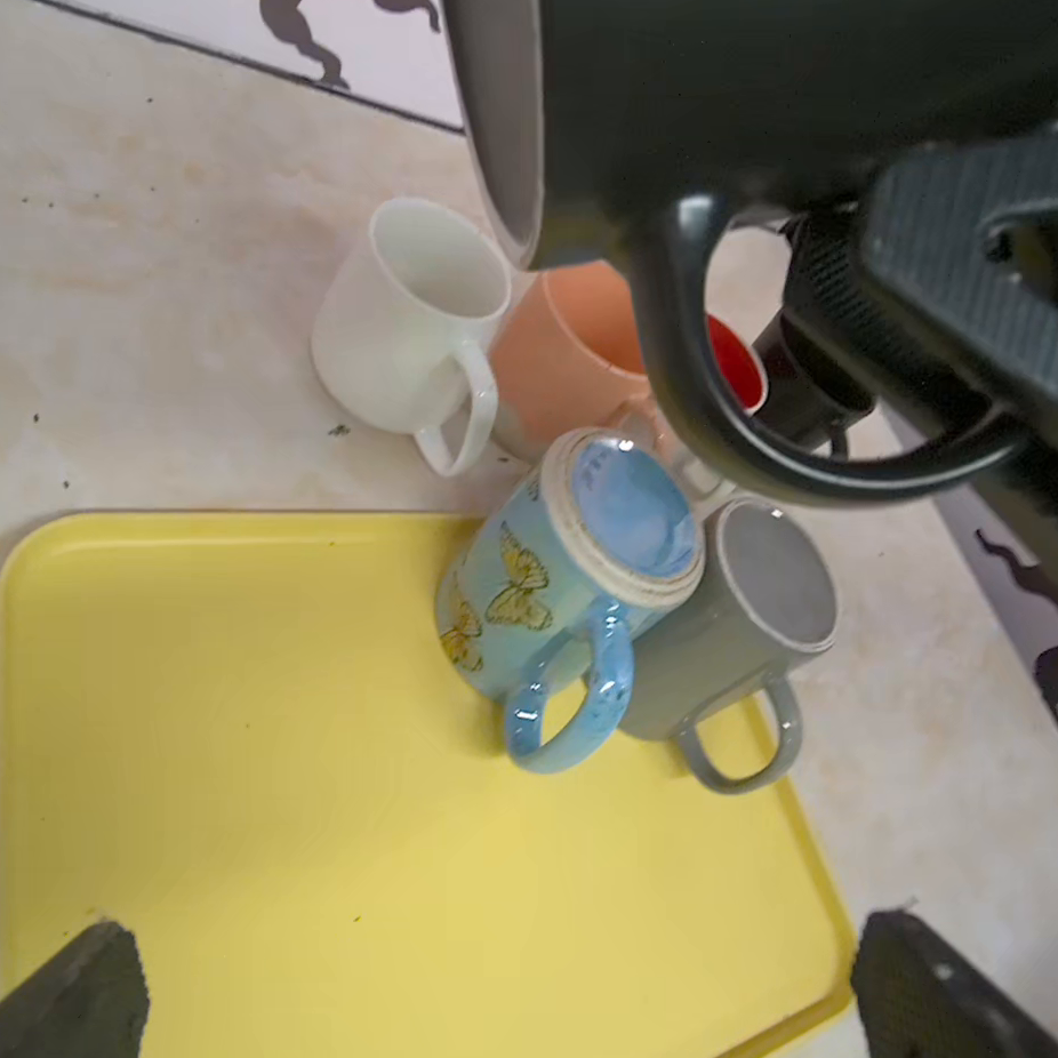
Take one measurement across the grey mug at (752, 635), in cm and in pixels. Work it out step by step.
Actual span ≈ 12.4 cm
Endpoints: (684, 754), (809, 537)
Span in pixels = √((809 - 684)² + (754 - 537)²) = 250 px
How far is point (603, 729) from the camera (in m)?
0.302
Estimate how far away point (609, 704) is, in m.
0.298
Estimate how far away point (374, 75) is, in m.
0.613
